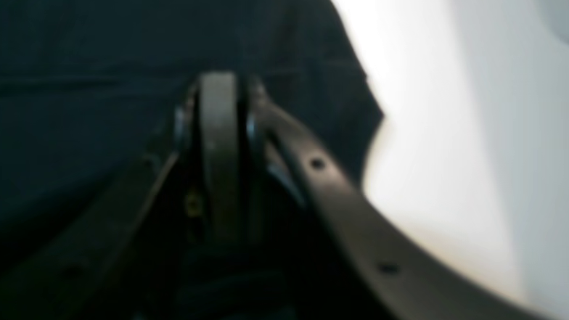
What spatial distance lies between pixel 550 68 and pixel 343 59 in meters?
0.138

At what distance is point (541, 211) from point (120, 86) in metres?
0.245

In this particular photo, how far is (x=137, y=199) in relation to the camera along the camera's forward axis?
0.071 metres

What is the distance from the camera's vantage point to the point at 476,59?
26.8 centimetres

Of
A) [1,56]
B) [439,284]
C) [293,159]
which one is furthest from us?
[1,56]

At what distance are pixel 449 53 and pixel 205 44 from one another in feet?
0.514

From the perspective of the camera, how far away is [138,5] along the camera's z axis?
23.5cm

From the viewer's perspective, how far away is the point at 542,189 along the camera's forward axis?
0.803 feet

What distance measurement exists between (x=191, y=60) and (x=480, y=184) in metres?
0.179

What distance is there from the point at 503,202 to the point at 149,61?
0.706 ft

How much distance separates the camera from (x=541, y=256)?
0.231 metres

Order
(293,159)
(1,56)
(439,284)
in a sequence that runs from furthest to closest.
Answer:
1. (1,56)
2. (293,159)
3. (439,284)

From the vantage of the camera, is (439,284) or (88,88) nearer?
(439,284)

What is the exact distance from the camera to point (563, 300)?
22.6 cm

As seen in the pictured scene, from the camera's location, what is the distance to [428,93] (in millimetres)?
252

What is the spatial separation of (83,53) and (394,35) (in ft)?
0.637

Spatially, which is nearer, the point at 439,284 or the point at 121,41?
the point at 439,284

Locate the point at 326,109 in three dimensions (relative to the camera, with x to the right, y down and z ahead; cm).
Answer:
(2.4, -2.9, 23.4)

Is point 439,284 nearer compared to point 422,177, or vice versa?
point 439,284

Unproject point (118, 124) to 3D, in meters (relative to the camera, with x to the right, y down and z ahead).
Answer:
(-0.091, -0.020, 0.208)

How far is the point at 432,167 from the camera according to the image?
0.236 meters

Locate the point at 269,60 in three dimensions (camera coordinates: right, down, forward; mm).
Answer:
(-10, -60, 238)

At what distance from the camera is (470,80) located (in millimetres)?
262
